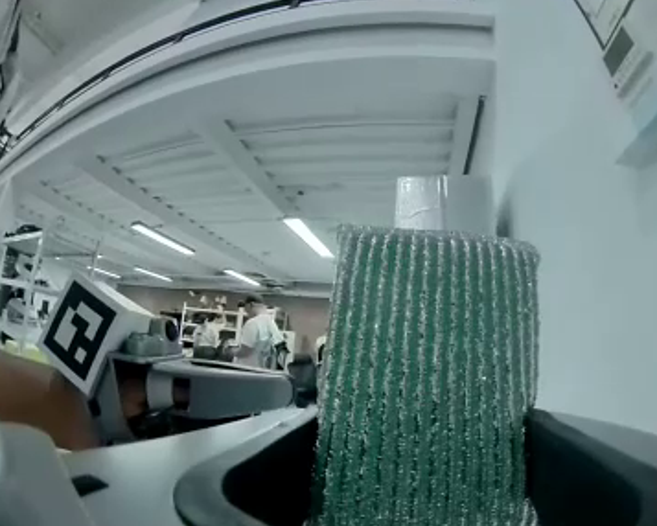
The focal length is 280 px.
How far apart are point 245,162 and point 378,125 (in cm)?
119.5

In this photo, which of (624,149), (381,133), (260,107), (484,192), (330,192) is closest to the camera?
(624,149)

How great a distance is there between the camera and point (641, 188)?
22.3cm

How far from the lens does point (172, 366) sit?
0.179 meters

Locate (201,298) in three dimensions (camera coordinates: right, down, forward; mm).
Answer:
(-2884, 775, 6408)

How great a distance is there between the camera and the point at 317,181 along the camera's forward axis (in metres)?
2.702

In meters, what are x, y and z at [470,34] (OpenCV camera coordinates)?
(0.635, -1.220, 1.085)

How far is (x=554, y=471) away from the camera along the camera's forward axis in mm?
54

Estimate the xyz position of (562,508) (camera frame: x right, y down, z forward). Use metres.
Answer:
(0.066, 0.079, 0.047)

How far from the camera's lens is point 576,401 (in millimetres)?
345

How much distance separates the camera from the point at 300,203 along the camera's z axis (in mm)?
3151

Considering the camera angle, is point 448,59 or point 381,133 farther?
point 381,133

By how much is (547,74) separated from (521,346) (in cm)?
84.5

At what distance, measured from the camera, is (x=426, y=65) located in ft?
3.768

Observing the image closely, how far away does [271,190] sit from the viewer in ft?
9.342

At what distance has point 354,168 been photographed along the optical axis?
241.5 centimetres

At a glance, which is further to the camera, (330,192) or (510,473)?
(330,192)

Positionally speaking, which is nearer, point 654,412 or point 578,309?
point 654,412

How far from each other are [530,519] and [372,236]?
13.0 centimetres

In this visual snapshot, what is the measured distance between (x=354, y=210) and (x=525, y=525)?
10.288 ft

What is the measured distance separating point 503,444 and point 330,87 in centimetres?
169.8

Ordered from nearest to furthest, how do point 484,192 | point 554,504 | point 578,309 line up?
point 554,504, point 578,309, point 484,192

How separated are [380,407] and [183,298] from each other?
7322 millimetres
